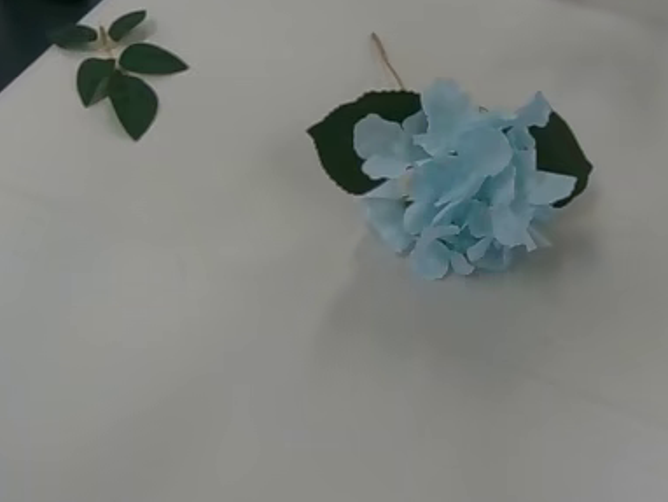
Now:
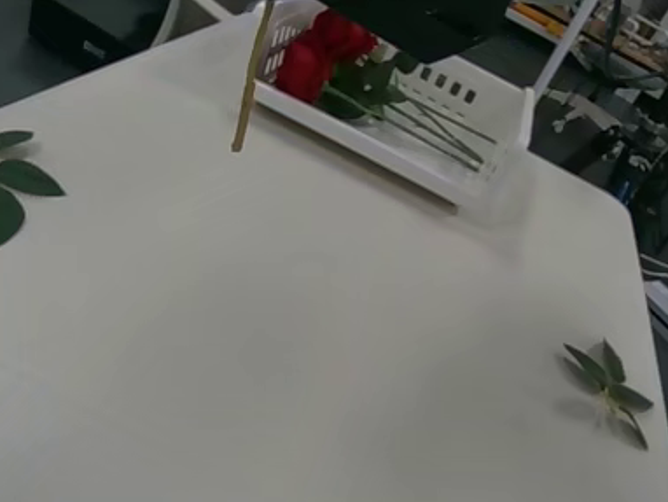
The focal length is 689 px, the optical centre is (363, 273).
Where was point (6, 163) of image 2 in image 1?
[129, 49]
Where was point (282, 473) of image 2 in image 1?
[433, 304]
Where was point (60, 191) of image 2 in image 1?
[183, 65]
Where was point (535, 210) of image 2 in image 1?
out of view
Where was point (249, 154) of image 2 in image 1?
out of view
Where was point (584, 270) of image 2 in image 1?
out of view
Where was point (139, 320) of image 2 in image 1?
[278, 181]
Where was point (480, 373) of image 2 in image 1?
[632, 169]
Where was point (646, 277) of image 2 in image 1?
out of view
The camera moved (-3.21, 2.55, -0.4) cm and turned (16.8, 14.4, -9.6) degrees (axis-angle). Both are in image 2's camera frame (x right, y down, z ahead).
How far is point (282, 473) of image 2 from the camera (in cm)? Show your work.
Match in image 1: (433, 304)
Lens distortion: small
With the camera's turn undone = (433, 304) rotated by (-16.8, -14.4, 9.6) degrees = (233, 514)
Disparity in x = 233 - 282 = -49 px
Pixels from centre = 233 - 363 = -130 px
Depth = (focal length * move right - pixels from centre * move ahead) / disparity = (689 * (-3.21) - (-130) * (-0.4)) / (-49) = (-2211.69 - 52) / (-49) = -2263.69 / (-49) = 46.2 cm
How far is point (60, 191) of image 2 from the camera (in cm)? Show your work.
Match in image 1: (183, 65)
Lens distortion: small
With the camera's turn undone = (183, 65) rotated by (-16.8, -14.4, 9.6) degrees = (19, 221)
Disparity in x = 19 - 60 = -41 px
Pixels from centre = 19 - 363 = -344 px
Depth = (focal length * move right - pixels from centre * move ahead) / disparity = (689 * (-3.21) - (-344) * (-0.4)) / (-41) = (-2211.69 - 137.6) / (-41) = -2349.29 / (-41) = 57.3 cm
